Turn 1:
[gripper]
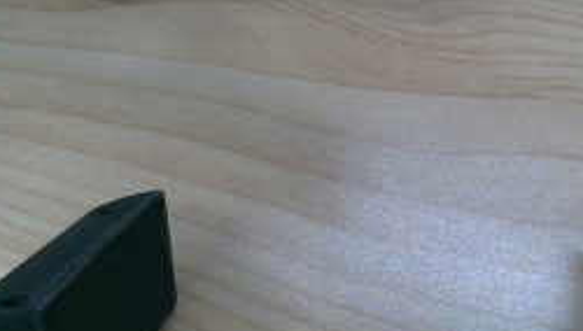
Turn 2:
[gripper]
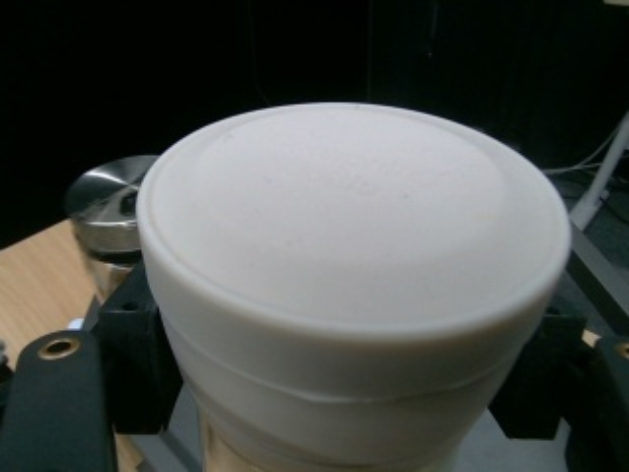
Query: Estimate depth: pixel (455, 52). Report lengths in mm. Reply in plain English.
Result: Maybe 1692 mm.
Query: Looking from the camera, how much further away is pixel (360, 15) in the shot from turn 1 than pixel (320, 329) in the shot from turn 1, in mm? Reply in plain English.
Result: Just about 28 mm.
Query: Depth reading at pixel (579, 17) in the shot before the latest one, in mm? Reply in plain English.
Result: 89 mm from the camera.
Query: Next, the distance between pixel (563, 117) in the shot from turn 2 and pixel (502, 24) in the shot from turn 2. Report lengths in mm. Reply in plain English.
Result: About 425 mm apart.
